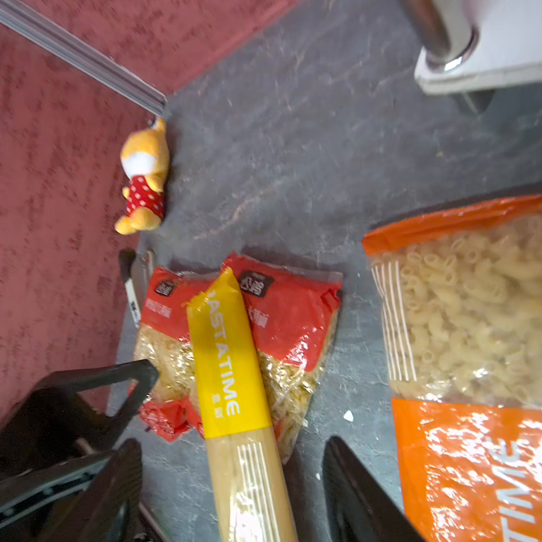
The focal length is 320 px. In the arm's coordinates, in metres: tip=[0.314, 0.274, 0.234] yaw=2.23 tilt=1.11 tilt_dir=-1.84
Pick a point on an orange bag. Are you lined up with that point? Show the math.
Orange bag: at (533, 292)
Where the gripper would land if lowered straight down: (443, 420)
Offset right in the image: about 0.061 m
Offset up in the image: about 0.068 m
Image right, in the arm's axes = (cos(yaw), sin(yaw)) = (cos(2.23), sin(2.23)) = (-0.612, 0.790)
Image up, in the arm's axes = (-sin(yaw), cos(yaw)) = (-0.790, -0.612)
Move = offset right * image right + offset up * image up = 0.061 * (-0.612, 0.790) + 0.068 * (-0.790, -0.612) = (-0.091, 0.007) m
Target = tip + move = (0.314, 0.274) + (-0.091, 0.007) = (0.223, 0.281) m
Length of the move = sqrt((-0.091)^2 + 0.007^2) = 0.091 m
Lined up (within 0.02 m)? 0.091 >= 0.02, so no
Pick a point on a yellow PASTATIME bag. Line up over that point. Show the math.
Yellow PASTATIME bag: at (256, 526)
Where the gripper would land if lowered straight down: (443, 420)
Offset right in the image: about -0.157 m
Offset up in the image: about -0.086 m
Image right, in the arm's axes = (cos(yaw), sin(yaw)) = (cos(2.23), sin(2.23)) = (-0.612, 0.790)
Image up, in the arm's axes = (-sin(yaw), cos(yaw)) = (-0.790, -0.612)
Move = offset right * image right + offset up * image up = -0.157 * (-0.612, 0.790) + (-0.086) * (-0.790, -0.612) = (0.164, -0.071) m
Target = tip + move = (0.314, 0.274) + (0.164, -0.071) = (0.478, 0.203) m
Length of the move = sqrt(0.164^2 + (-0.071)^2) = 0.179 m
Already lined up (within 0.02 m)? 0.179 >= 0.02, so no
